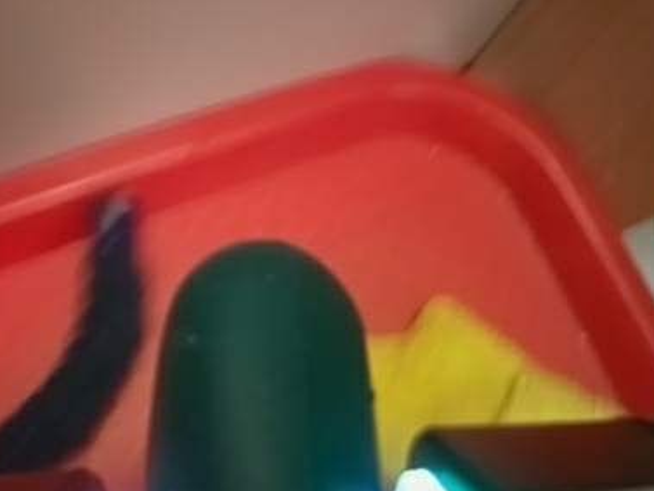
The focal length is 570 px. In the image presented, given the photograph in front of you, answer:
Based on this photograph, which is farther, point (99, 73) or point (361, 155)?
point (361, 155)

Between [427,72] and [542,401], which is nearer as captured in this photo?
[542,401]

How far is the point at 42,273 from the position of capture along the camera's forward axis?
0.514 ft

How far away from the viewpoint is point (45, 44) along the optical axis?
0.124m

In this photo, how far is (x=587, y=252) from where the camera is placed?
18.7cm

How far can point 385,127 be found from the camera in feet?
0.639

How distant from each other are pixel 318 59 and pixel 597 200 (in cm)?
9.7

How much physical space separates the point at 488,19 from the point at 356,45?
0.048 meters

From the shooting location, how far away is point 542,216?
0.642ft

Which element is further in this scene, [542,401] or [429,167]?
[429,167]

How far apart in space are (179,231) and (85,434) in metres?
0.064

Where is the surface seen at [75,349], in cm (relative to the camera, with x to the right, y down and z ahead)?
(-6.7, 2.7, 14.5)

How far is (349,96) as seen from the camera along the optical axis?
18.4cm

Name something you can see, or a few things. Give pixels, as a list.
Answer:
- pickle (257, 458)

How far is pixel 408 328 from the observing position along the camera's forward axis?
17.8 centimetres

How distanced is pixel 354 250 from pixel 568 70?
0.083 metres

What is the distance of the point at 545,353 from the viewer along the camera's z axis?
189mm

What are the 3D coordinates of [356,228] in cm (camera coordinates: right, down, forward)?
(0.9, -0.6, 18.6)
